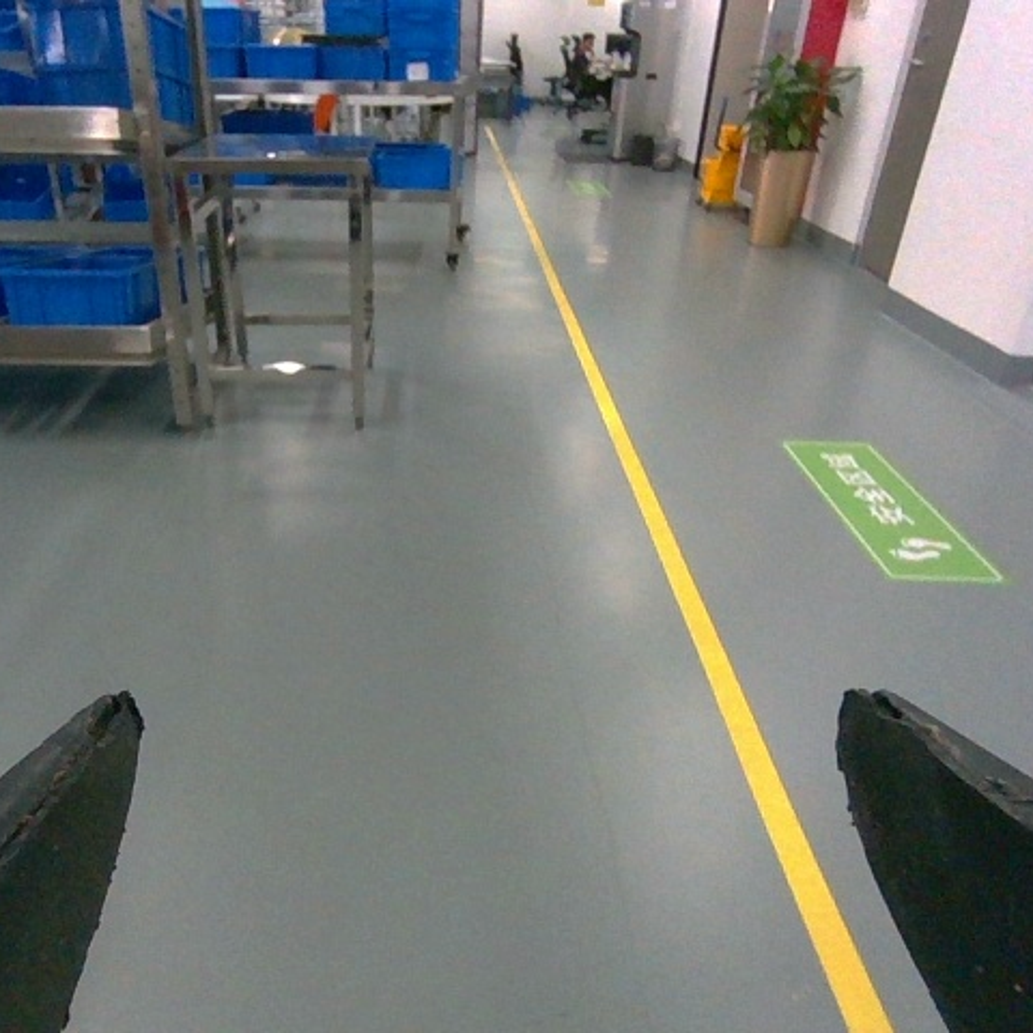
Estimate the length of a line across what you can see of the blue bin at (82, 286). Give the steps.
Actual span ≈ 40.5 cm
Edge pixels: (5, 286), (158, 286)
Span in the image = 158 − 5 = 153 px
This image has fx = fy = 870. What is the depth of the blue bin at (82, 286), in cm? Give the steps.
Depth = focal length × actual span ÷ span in the image = 870 × 40.5 ÷ 153 = 230.3 cm
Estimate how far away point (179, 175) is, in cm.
228.5
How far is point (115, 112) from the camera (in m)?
2.06
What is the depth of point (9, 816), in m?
0.08
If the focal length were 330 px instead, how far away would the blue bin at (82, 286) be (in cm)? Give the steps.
Depth = focal length × actual span ÷ span in the image = 330 × 40.5 ÷ 153 = 87.4 cm
